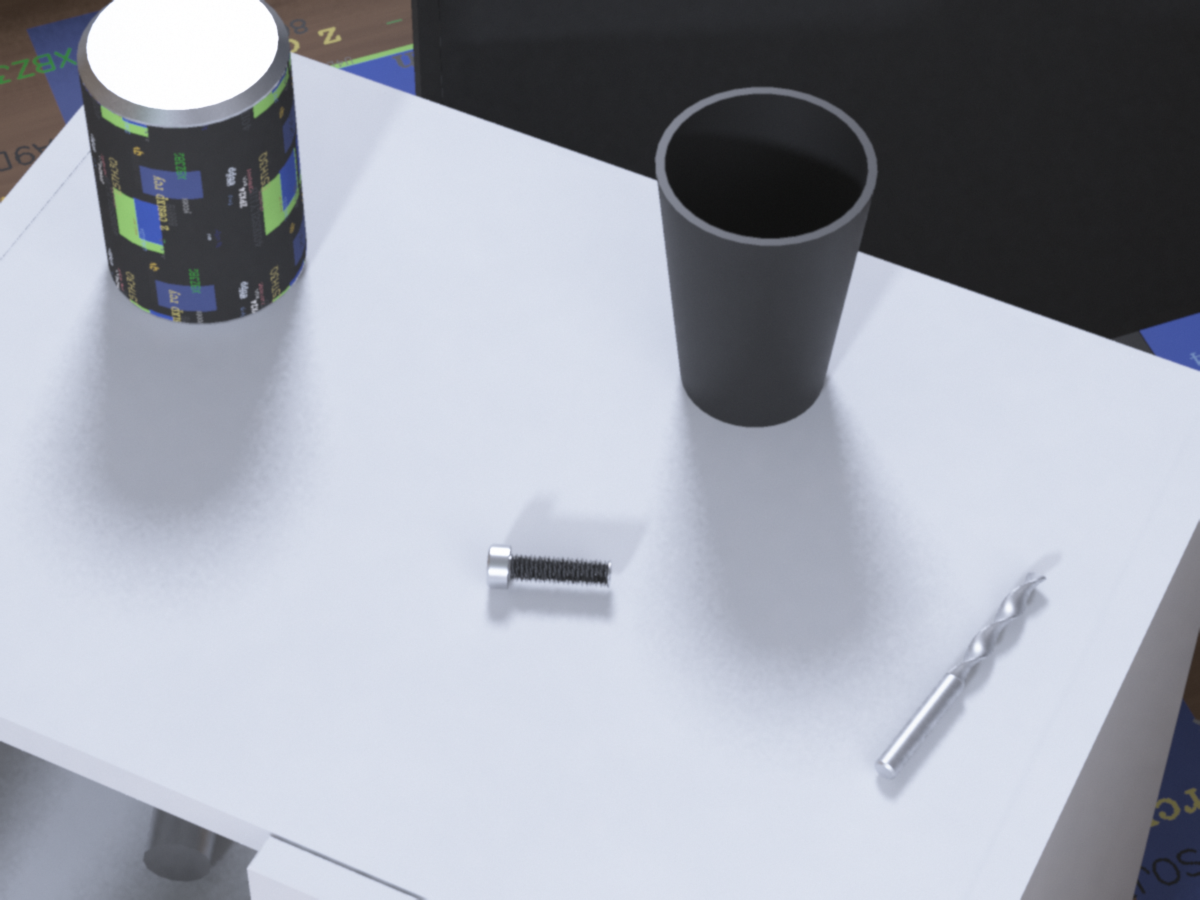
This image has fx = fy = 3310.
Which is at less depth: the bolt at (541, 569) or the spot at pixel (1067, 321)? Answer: the bolt at (541, 569)
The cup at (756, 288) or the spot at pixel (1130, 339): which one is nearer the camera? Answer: the cup at (756, 288)
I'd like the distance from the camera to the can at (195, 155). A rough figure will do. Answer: roughly 4 feet
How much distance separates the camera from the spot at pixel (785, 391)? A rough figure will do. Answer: roughly 4 feet
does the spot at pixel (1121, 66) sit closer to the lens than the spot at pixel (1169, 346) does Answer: yes
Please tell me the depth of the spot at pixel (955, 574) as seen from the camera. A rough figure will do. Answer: roughly 4 feet
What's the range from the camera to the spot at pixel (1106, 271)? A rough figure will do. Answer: roughly 5 feet
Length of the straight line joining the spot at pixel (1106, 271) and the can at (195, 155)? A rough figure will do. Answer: roughly 2 feet
